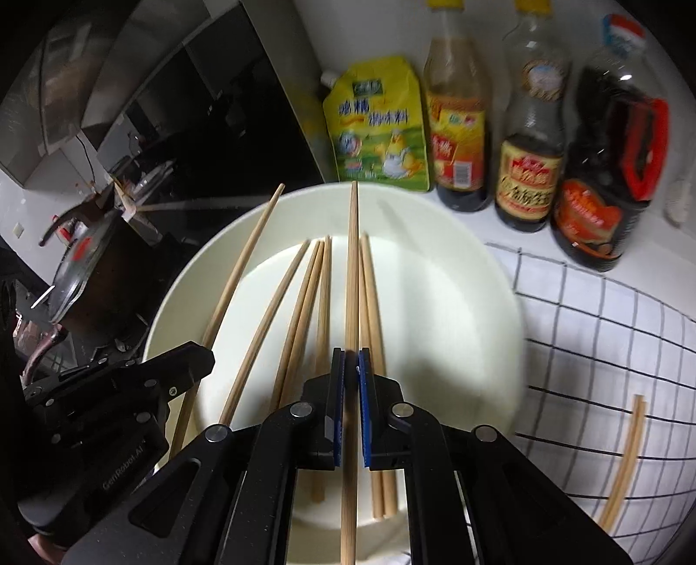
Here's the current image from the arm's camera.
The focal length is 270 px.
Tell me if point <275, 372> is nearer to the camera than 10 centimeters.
No
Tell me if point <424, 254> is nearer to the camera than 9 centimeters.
No
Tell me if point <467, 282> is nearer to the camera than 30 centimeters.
Yes
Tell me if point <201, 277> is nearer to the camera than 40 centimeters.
Yes
